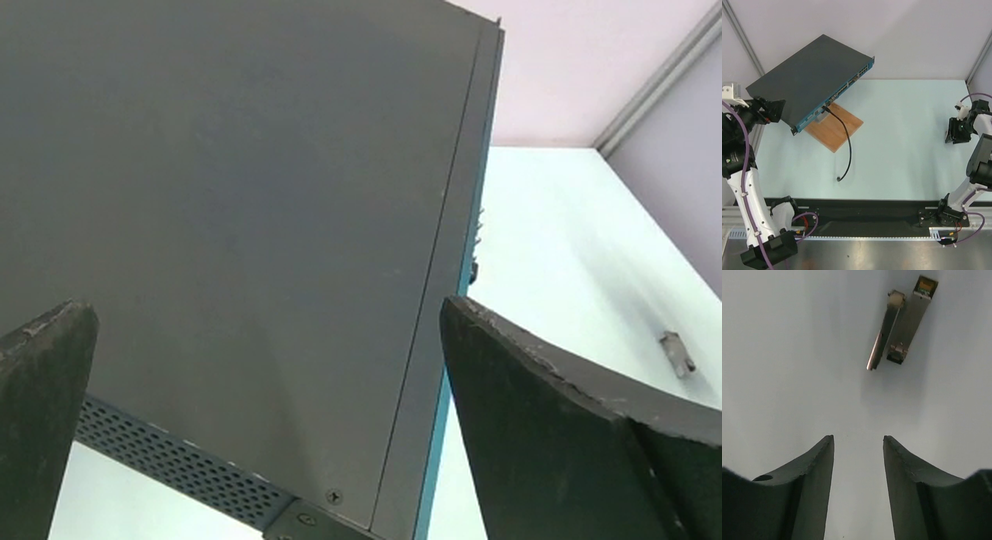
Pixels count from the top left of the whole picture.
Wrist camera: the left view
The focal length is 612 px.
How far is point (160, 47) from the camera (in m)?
0.349
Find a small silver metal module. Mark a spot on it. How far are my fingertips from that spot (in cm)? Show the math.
Where the fingertips would meet: pixel (266, 314), depth ≈ 14.9 cm
Small silver metal module: pixel (672, 355), depth ≈ 75.9 cm
Forward = object depth - fingertip depth = 75.9 - 14.9 = 61.0 cm
Right of the fingertips ≈ 50.3 cm
Down from the fingertips ≈ 12.4 cm
Total distance = sqrt(forward^2 + right^2 + down^2) = sqrt(61.0^2 + 50.3^2 + 12.4^2) = 80.0 cm
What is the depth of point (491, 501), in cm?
11.7
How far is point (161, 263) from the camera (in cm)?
25.2
